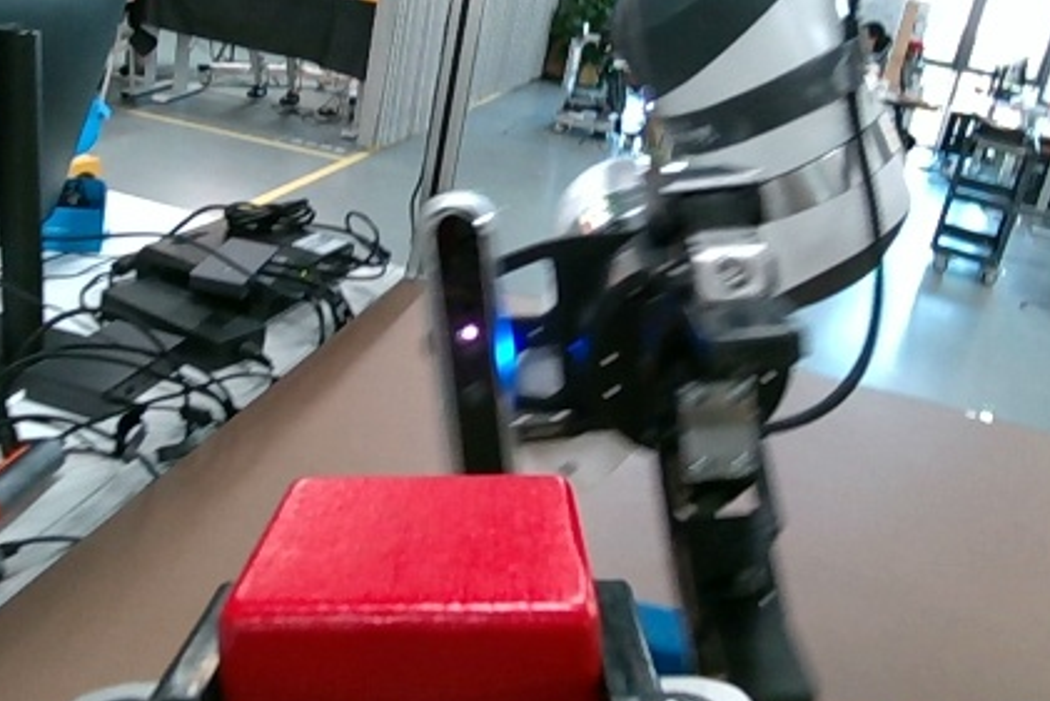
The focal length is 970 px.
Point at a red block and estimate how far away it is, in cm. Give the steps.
Location: (410, 629)
Opposite edges: (223, 664), (599, 664)
Apparent size = 599 - 223 = 376 px
Actual size ≈ 4.9 cm
Distance = focal length × actual size / apparent size = 970 × 4.9 / 376 = 12.6 cm
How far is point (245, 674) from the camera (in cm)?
12.5
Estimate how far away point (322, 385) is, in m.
1.074
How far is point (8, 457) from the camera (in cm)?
78.5
